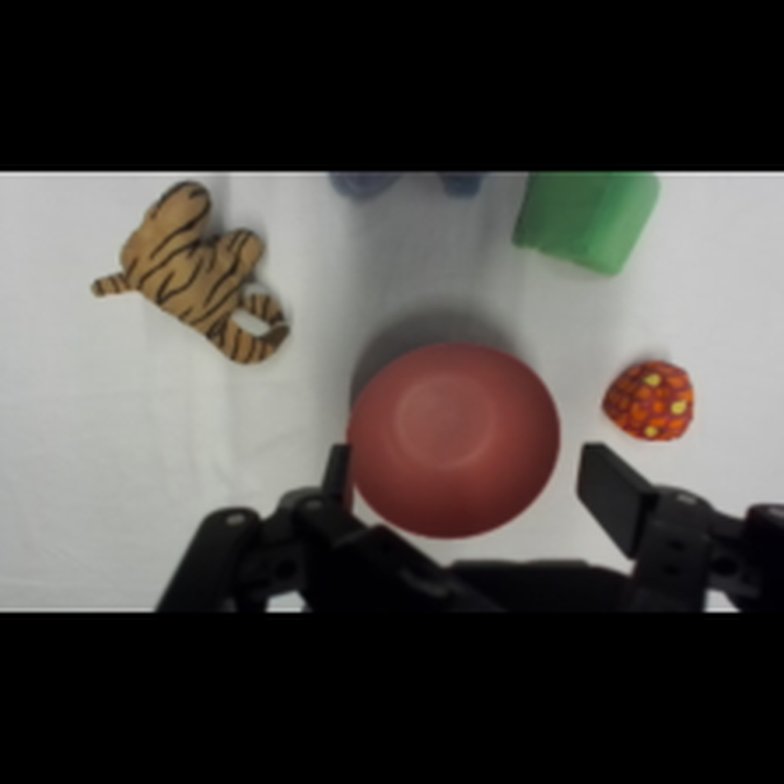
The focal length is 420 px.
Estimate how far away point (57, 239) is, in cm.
35.4
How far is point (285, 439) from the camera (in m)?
0.41
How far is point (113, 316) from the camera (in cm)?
37.2
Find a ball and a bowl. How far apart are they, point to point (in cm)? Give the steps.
Ball: at (649, 400), depth: about 34.9 cm
Bowl: at (453, 439), depth: about 40.5 cm
Offset in the image plane: about 15.8 cm
Depth offset = 40.5 - 34.9 = 5.6 cm
Straight-line distance = sqrt(offset in the image plane^2 + depth offset^2) = sqrt(15.8^2 + 5.6^2) = 16.8 cm
